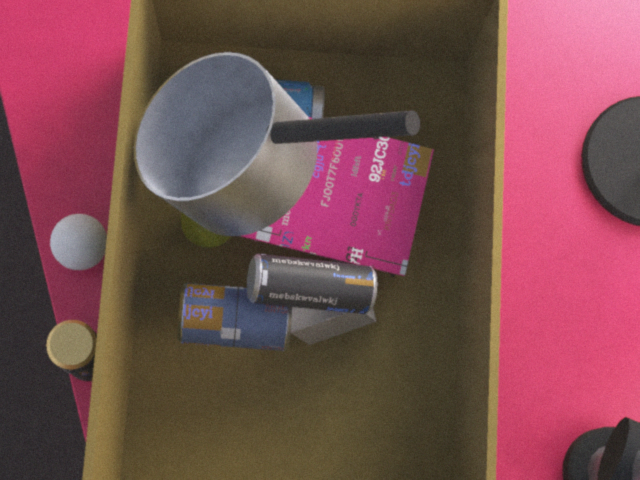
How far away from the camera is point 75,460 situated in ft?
6.573

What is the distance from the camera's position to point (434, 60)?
147.8 centimetres

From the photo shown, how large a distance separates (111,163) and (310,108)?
25.8 centimetres

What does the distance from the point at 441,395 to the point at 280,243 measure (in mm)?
268

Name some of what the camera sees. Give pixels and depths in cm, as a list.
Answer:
- can (311, 284): 125.1 cm

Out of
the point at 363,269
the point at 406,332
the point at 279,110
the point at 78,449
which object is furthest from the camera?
the point at 78,449

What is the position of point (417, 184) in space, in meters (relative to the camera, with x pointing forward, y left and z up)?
(1.337, -0.110, 0.063)

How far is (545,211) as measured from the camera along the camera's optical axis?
1444 mm

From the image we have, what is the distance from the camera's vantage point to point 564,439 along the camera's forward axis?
1384mm

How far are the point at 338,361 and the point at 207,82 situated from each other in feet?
1.192

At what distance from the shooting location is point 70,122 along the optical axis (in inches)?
56.84

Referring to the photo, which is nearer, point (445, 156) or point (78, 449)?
point (445, 156)

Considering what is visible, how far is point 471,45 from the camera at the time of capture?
1.425m

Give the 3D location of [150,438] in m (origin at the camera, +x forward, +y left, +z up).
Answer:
(1.362, 0.195, -0.229)

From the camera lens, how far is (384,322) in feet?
4.602

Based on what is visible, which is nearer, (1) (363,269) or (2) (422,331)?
(1) (363,269)

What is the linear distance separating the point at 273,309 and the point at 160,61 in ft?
1.239

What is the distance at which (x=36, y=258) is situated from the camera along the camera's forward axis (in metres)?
2.076
